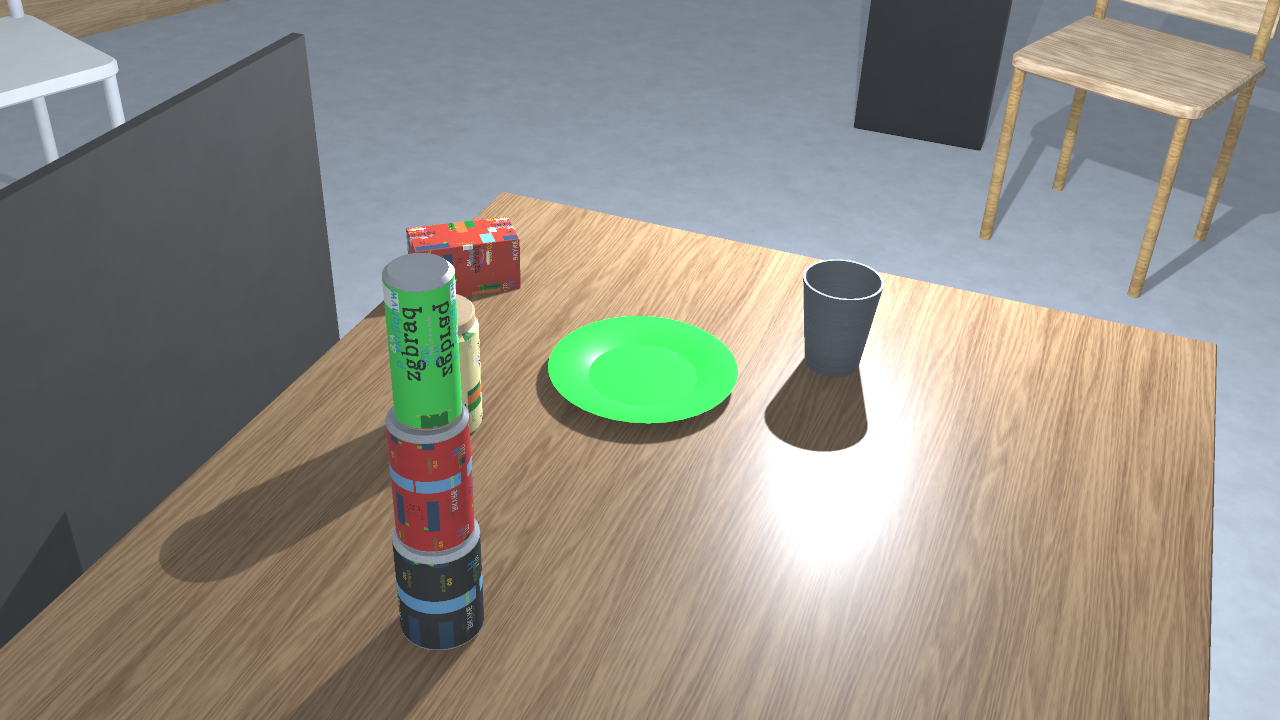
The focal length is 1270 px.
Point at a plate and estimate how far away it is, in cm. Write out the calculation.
Pixel: (643, 369)
Endpoints: (548, 369), (737, 369)
Span in the image = 737 − 548 = 189 px
Real span ≈ 21.7 cm
Depth = focal length × real span / span in the image = 1270 × 21.7 / 189 = 145.8 cm
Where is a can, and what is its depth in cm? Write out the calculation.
Pixel: (431, 484)
Endpoints: (391, 480), (471, 476)
Span in the image = √((471 − 391)² + (480 − 476)²) = 80 px
Real span ≈ 6.3 cm
Depth = focal length × real span / span in the image = 1270 × 6.3 / 80 = 100.0 cm
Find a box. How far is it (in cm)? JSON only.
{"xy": [473, 252], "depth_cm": 157.6}
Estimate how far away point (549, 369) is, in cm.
145.1
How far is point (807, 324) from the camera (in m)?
1.467
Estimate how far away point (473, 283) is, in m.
1.600
